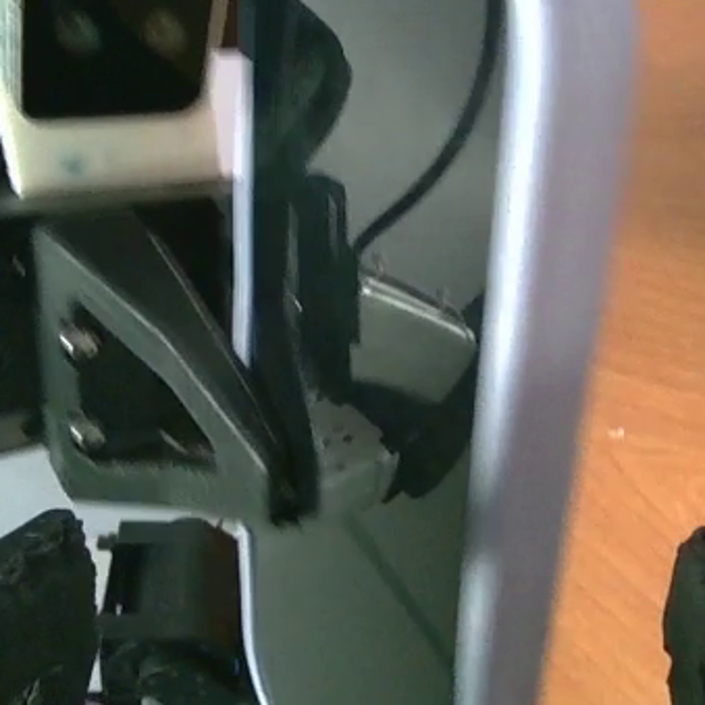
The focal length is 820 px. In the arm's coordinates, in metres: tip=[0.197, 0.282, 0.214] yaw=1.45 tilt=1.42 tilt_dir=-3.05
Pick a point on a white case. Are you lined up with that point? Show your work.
White case: at (570, 25)
Going straight down, the gripper lands: right of the picture
Error right in the picture ~ 0.058 m, ignoring height (the point only appears left of the landing spot because of the viewpoint)
Error up in the picture ~ 0.014 m
Picture right, in the arm's axes = (cos(yaw), sin(yaw)) = (cos(1.45), sin(1.45)) = (0.121, 0.993)
Picture up, in the arm's axes = (-sin(yaw), cos(yaw)) = (-0.993, 0.121)
Move = error right * picture right + error up * picture up = 0.058 * (0.121, 0.993) + 0.014 * (-0.993, 0.121) = (-0.007, 0.059) m
New position = tip + move = (0.197, 0.282) + (-0.007, 0.059) = (0.190, 0.341) m
Length of the move = sqrt((-0.007)**2 + 0.059**2) = 0.059 m
Lined up (within 0.02 m)? 0.059 >= 0.02, so no
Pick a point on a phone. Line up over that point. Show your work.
Phone: at (514, 59)
Going straight down, the gripper lands: right of the picture
Error right in the picture ~ 0.053 m, ignoring height (the point only appears left of the landing spot because of the viewpoint)
Error up in the picture ~ 0.015 m
Picture right, in the arm's axes = (cos(yaw), sin(yaw)) = (cos(1.45), sin(1.45)) = (0.121, 0.993)
Picture up, in the arm's axes = (-sin(yaw), cos(yaw)) = (-0.993, 0.121)
Move = error right * picture right + error up * picture up = 0.053 * (0.121, 0.993) + 0.015 * (-0.993, 0.121) = (-0.008, 0.054) m
New position = tip + move = (0.197, 0.282) + (-0.008, 0.054) = (0.189, 0.336) m
Length of the move = sqrt((-0.008)**2 + 0.054**2) = 0.055 m
Lined up to begin with (within 0.02 m)? 0.055 >= 0.02, so no
